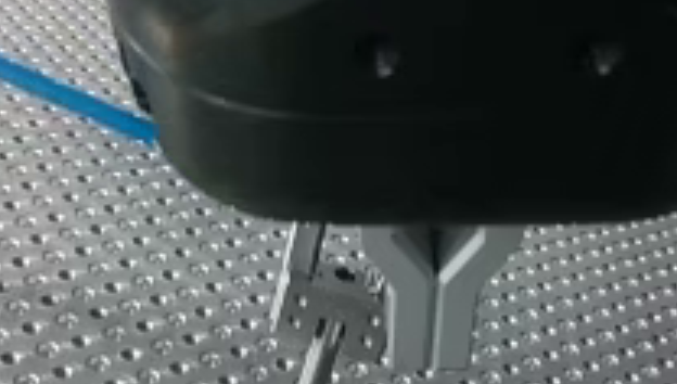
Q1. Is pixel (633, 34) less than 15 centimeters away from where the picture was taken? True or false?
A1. true

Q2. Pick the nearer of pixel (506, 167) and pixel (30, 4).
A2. pixel (506, 167)

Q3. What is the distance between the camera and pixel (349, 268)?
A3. 26 centimeters

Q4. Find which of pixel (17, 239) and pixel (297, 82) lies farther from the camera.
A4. pixel (17, 239)

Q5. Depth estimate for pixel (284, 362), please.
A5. 42 centimeters

